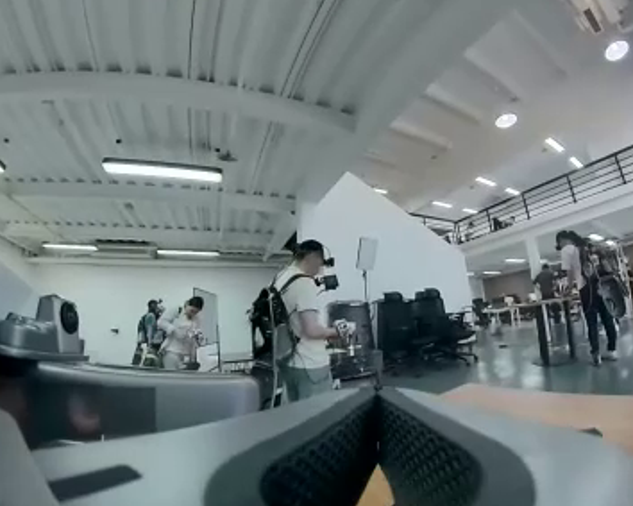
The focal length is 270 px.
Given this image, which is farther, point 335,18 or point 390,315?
point 390,315

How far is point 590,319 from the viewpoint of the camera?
1.884m

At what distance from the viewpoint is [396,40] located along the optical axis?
5.178 ft

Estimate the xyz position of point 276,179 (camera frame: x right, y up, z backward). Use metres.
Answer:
(-0.554, 0.978, -3.621)

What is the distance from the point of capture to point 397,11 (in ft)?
4.465

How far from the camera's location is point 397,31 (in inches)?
59.35

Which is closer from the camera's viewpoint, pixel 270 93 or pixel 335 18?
pixel 335 18

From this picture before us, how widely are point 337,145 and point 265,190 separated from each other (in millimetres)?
1568

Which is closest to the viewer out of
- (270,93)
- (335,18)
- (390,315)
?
(335,18)

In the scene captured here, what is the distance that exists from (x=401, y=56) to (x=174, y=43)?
1632 millimetres

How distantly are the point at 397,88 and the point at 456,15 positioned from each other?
26.68 inches

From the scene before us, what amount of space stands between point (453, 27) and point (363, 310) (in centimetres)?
333.4

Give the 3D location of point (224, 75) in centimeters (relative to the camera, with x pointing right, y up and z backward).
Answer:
(-78.0, 138.6, -194.9)

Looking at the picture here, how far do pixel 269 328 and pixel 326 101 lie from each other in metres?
1.934

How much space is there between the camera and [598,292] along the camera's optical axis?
6.083 feet

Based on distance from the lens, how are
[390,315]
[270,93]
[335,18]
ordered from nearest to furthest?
[335,18]
[270,93]
[390,315]

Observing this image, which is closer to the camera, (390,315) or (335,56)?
(335,56)

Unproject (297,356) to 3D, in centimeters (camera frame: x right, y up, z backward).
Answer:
(-13.0, -63.8, -162.5)

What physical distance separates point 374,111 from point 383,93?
18.5 centimetres

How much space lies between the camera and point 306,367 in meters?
1.610

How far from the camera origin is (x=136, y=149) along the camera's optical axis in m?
2.790

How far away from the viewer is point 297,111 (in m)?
2.188

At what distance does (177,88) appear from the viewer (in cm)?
189.9
